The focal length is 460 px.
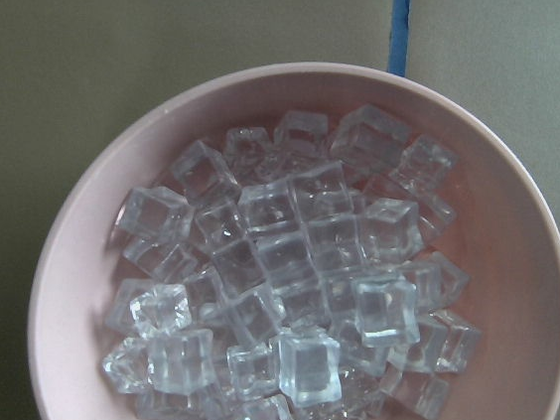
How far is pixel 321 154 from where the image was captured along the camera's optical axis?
0.671 ft

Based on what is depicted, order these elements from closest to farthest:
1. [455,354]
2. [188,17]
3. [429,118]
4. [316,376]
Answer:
[429,118]
[316,376]
[455,354]
[188,17]

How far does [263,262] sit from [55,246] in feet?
0.28

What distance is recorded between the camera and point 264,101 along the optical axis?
186 mm

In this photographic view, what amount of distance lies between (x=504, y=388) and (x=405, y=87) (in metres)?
0.14

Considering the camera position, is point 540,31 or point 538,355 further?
point 540,31

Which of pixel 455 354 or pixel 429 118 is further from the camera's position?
pixel 455 354

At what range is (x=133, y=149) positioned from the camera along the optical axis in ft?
0.54

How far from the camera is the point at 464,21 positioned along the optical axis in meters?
0.26

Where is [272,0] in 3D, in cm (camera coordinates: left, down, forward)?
(0.4, -11.5, 25.1)

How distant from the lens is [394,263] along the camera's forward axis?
0.21 meters

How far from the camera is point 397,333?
0.20m

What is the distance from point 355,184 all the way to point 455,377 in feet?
0.36

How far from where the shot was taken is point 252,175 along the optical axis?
0.21m

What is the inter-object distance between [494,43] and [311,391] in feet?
0.71

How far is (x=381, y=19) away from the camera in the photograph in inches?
10.13

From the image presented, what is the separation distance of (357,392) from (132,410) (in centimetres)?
10.6

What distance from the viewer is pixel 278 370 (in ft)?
0.67

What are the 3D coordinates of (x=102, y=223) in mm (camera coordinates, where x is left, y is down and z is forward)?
(74, 6, 189)

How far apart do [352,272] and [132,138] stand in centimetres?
10.9

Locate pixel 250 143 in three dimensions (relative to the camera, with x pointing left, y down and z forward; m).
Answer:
(0.013, -0.030, 0.207)

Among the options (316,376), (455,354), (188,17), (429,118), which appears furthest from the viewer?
(188,17)

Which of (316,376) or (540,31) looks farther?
(540,31)
